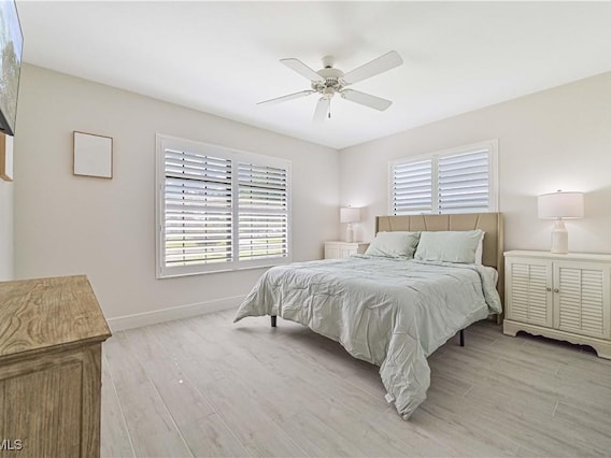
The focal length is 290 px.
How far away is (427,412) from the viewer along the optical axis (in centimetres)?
182

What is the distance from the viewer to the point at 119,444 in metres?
1.49

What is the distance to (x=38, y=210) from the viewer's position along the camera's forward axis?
2.62 meters

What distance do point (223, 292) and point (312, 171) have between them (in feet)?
8.46

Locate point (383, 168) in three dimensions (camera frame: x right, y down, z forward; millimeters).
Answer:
(1281, -1007, 4867)

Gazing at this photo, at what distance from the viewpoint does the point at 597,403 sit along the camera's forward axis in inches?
76.5

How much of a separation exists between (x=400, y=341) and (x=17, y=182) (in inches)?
137

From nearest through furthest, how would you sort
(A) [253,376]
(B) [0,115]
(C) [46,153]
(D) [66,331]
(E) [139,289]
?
(D) [66,331], (B) [0,115], (A) [253,376], (C) [46,153], (E) [139,289]

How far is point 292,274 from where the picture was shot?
2.83 metres

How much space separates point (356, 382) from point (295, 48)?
8.88ft

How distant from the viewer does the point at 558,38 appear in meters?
2.41

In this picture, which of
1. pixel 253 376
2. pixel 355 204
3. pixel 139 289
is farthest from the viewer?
pixel 355 204

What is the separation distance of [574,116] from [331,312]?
3.28 meters

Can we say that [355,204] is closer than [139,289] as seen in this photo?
No

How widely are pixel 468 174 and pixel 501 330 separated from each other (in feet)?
6.37

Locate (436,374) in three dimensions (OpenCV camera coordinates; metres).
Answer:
(1.00, 1.13, 2.28)

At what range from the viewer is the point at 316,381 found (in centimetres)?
215

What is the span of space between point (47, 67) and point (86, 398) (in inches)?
131

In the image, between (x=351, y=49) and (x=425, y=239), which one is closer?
(x=351, y=49)

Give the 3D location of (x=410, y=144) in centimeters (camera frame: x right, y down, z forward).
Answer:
(160, -129, 452)

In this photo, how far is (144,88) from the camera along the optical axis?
3.11m

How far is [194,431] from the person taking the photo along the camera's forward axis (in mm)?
1605

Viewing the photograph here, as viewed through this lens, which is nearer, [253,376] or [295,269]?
[253,376]
